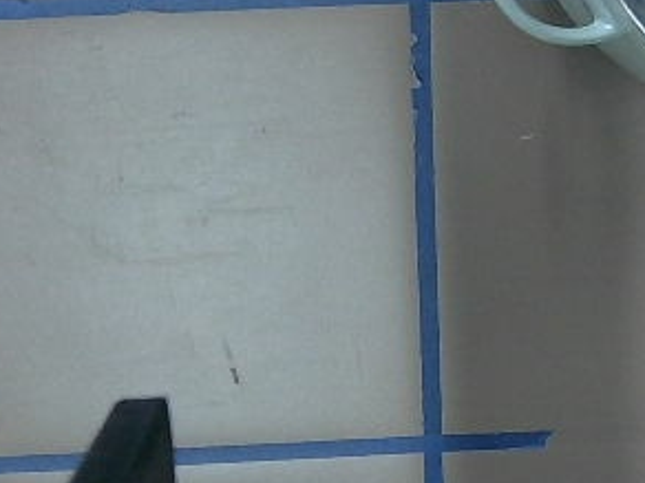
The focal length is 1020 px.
need distance the spot at pixel x=171, y=338 to the spot at pixel x=290, y=135
Use cm.
11.8
What depth does the camera see the spot at pixel x=290, y=135 at? Use cm.
48.8
What's the depth of the spot at pixel x=71, y=437 in this frame? Use cm.
52.9
Report the depth value at the spot at pixel x=93, y=451. Use cm.
13.0
